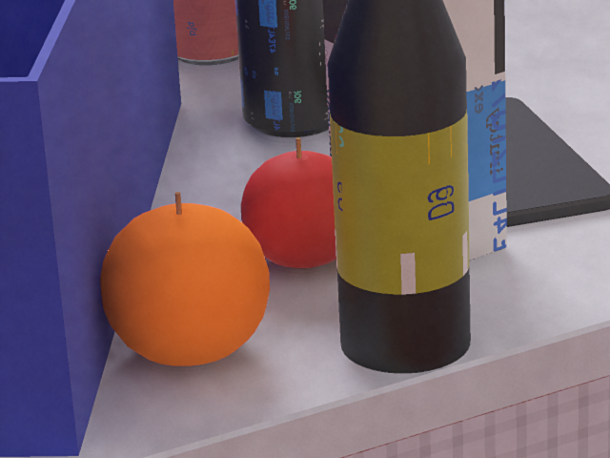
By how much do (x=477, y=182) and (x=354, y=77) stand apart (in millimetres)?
156

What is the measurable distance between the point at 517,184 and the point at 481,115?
3.86 inches

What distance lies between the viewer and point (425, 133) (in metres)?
0.88

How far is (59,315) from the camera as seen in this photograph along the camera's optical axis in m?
0.85

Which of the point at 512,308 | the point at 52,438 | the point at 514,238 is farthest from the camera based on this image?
the point at 514,238

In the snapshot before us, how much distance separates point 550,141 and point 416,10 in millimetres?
288

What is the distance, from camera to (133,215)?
3.422 ft

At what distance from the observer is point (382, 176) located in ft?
2.91

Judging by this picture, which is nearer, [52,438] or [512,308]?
[52,438]

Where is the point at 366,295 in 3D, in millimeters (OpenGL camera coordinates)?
(27, -29, -917)

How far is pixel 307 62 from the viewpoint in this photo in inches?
45.57

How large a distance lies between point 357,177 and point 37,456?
0.18m

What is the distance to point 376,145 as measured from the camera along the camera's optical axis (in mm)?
882

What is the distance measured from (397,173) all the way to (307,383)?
10.7 centimetres

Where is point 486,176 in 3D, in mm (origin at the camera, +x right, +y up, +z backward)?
(89, 26, -1013)

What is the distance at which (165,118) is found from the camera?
1.17 m

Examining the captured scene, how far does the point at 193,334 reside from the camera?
0.91 m

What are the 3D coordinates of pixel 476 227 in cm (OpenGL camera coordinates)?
(8.4, 0.1, -102.1)

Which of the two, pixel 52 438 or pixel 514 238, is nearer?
pixel 52 438

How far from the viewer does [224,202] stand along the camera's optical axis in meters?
1.10

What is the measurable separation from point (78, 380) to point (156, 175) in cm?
26.5

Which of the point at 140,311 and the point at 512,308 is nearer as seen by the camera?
the point at 140,311

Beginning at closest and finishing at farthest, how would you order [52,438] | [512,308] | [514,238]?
[52,438]
[512,308]
[514,238]
